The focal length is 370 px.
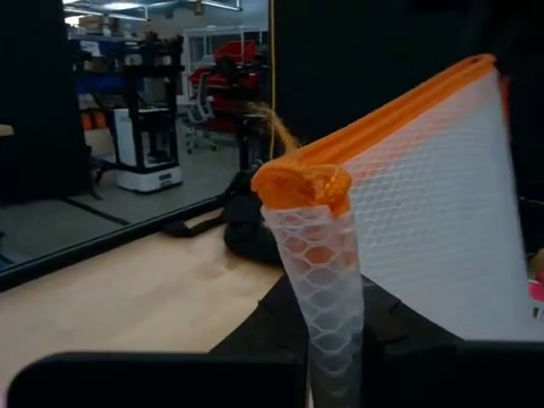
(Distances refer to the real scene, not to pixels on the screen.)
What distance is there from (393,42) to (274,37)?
21.80 inches

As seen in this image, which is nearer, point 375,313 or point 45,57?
point 375,313

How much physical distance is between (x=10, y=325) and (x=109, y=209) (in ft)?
9.38

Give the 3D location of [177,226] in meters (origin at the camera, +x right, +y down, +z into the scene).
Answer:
(-0.145, 0.034, 0.565)

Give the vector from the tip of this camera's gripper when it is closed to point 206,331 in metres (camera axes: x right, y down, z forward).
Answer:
(-0.074, 0.102, 0.241)

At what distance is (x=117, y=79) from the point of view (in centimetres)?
337.8

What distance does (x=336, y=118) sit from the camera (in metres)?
1.56

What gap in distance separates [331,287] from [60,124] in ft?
11.85

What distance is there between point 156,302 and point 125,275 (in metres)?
0.08

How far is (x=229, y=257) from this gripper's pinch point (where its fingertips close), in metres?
0.39

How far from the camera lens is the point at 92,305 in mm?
390

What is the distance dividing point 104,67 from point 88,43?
27.3cm

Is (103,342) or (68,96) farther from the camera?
(68,96)

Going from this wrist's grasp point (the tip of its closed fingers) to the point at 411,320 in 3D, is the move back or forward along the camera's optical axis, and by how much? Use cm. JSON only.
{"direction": "back", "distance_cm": 4.5}

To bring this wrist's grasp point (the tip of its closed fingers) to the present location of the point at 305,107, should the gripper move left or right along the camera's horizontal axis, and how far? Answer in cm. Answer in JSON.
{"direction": "right", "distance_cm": 13.8}

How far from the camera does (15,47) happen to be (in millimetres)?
2825

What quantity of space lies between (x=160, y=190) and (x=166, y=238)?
305.7 centimetres

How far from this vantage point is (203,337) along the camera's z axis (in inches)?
13.52

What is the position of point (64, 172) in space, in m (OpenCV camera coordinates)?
(-1.812, -0.271, 3.207)

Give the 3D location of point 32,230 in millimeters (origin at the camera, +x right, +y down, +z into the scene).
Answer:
(-1690, 189, 2590)

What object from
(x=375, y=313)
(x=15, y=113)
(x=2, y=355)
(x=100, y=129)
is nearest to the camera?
(x=375, y=313)

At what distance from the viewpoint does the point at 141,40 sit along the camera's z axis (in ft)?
10.62

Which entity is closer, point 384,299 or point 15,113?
point 384,299

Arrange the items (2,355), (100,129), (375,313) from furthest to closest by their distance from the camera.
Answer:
1. (100,129)
2. (2,355)
3. (375,313)

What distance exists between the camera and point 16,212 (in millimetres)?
2909

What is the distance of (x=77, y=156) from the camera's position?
3262 millimetres

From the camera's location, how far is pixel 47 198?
3.17 m
